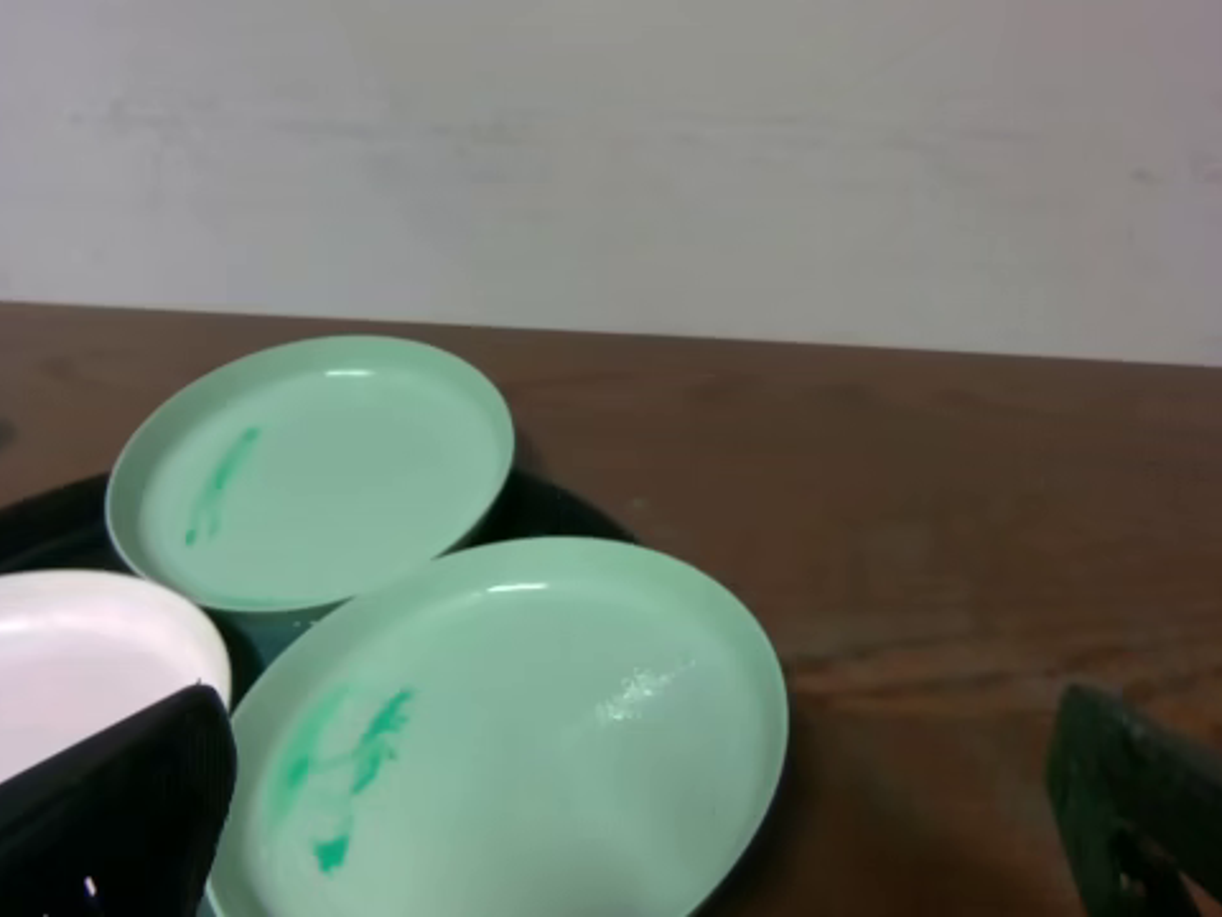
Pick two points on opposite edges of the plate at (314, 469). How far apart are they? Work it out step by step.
Real size: about 18.4 cm
Edges: (114, 544), (502, 403)
Size in the image = sqrt((502 - 114)^2 + (544 - 403)^2) = 413 px
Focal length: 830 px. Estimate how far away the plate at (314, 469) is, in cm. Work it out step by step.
Depth = focal length * real size / size in the image = 830 * 18.4 / 413 = 37.0 cm
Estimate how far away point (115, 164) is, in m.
0.589
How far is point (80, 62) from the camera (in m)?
0.555
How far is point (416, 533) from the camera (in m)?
0.373
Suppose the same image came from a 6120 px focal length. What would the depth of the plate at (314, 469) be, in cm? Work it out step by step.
Depth = focal length * real size / size in the image = 6120 * 18.4 / 413 = 272.7 cm
